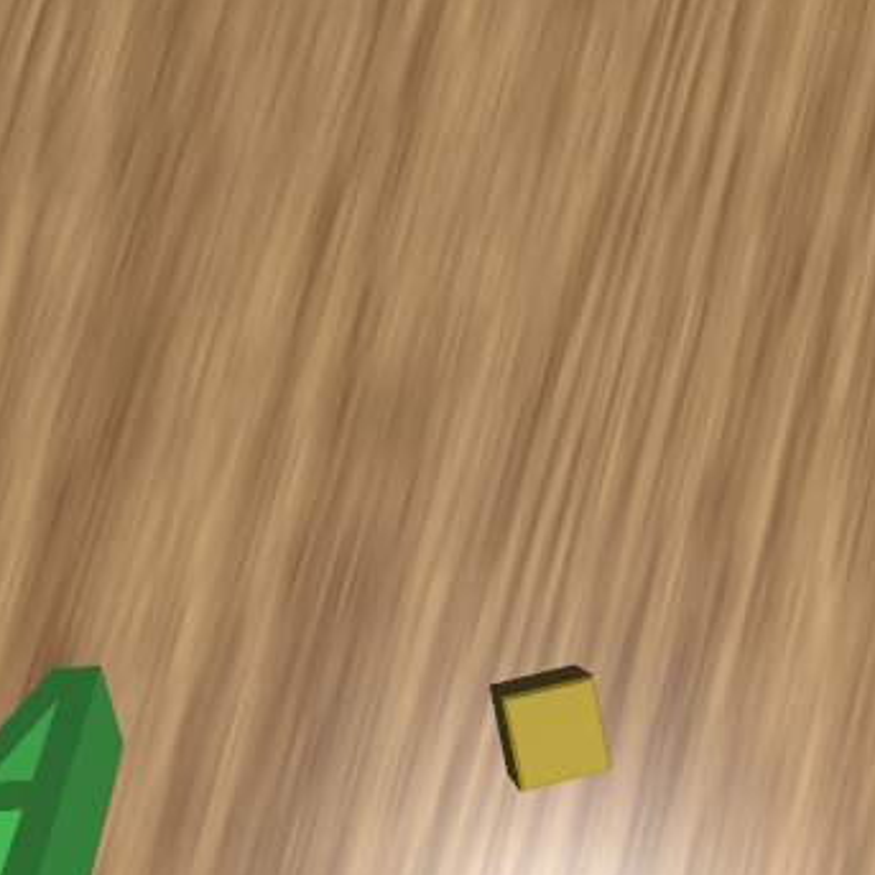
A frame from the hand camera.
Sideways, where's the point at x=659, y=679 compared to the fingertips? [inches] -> right: 1.1
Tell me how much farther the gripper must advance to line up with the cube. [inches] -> 2.9
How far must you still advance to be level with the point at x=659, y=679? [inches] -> 3.7
